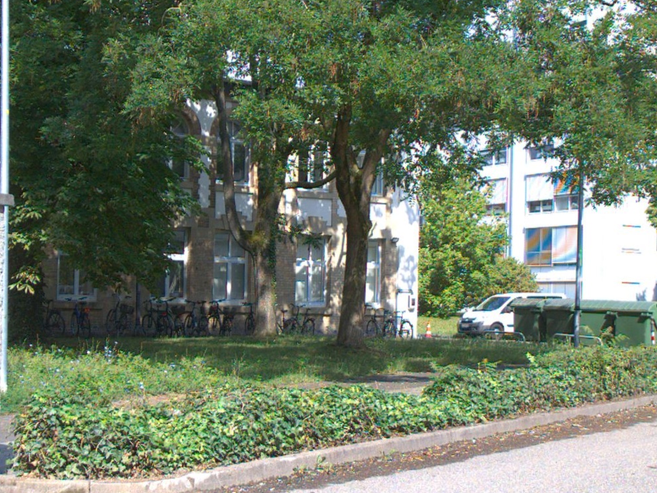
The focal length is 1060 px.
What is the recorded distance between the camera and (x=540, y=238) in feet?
213

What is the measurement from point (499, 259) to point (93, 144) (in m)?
45.0

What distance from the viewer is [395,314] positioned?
3433 cm

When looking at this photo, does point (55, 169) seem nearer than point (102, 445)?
No

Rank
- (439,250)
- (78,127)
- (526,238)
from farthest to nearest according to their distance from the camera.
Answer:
1. (526,238)
2. (439,250)
3. (78,127)

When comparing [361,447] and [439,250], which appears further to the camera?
[439,250]

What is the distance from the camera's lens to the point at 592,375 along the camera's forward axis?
46.3 feet

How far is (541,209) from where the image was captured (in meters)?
65.0

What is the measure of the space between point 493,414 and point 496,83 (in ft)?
12.7

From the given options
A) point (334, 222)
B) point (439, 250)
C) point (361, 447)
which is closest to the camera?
point (361, 447)

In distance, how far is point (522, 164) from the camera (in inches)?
2616

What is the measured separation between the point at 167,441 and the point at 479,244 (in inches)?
1795

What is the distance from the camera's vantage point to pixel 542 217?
64.9m

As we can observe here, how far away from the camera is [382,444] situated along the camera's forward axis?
9411 millimetres

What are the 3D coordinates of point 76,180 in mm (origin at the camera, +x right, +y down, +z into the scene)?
(-4183, -1049, 17452)

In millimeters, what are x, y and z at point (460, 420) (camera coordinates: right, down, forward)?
(1358, 1709, 11034)

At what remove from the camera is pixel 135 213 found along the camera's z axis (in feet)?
61.8

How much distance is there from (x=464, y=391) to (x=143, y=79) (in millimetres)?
5385

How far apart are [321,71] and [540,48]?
12.9 feet

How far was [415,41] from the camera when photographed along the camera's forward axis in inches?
543

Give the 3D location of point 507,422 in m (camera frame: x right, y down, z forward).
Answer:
(1.93, 1.81, 11.59)

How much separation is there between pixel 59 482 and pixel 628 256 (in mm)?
57968

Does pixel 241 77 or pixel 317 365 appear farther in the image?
pixel 317 365
